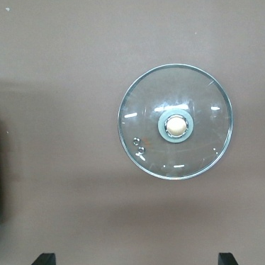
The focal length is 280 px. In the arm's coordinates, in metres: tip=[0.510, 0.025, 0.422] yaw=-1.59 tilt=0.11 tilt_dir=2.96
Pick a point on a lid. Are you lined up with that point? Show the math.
Lid: pixel (176, 121)
Going straight down, the gripper lands at: (153, 144)
Gap right in the image: about 0.044 m
Gap up in the image: about 0.052 m
Image right, in the arm's axes = (cos(yaw), sin(yaw)) = (cos(-1.59), sin(-1.59)) = (-0.019, -1.000)
Image up, in the arm's axes = (-sin(yaw), cos(yaw)) = (1.000, -0.019)
Move = gap right * image right + gap up * image up = 0.044 * (-0.019, -1.000) + 0.052 * (1.000, -0.019) = (0.051, -0.045) m
New position = tip + move = (0.510, 0.025) + (0.051, -0.045) = (0.561, -0.020) m
Length of the move = sqrt(0.051^2 + (-0.045)^2) = 0.068 m
Lined up (within 0.02 m)? 0.068 >= 0.02, so no
